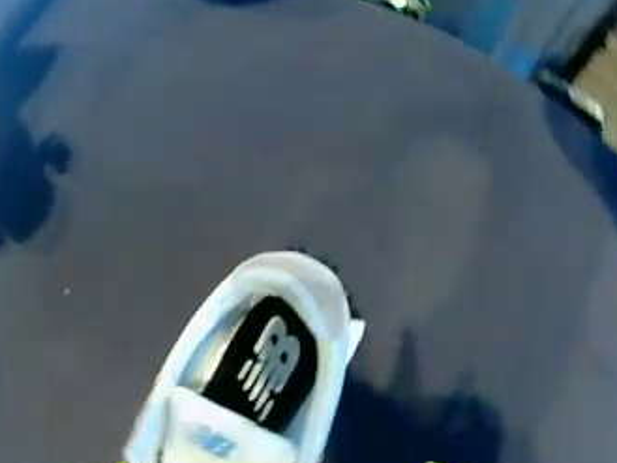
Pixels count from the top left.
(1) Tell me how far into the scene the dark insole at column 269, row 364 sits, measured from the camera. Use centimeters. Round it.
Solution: 23 cm.
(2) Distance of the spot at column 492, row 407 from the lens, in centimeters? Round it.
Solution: 25 cm.
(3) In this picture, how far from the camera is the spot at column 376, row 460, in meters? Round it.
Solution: 0.24 m.
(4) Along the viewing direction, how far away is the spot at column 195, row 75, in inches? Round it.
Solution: 14 in.
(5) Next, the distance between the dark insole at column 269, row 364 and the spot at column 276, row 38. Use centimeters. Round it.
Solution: 30 cm.
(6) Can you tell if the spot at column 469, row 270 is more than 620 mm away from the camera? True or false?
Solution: False.
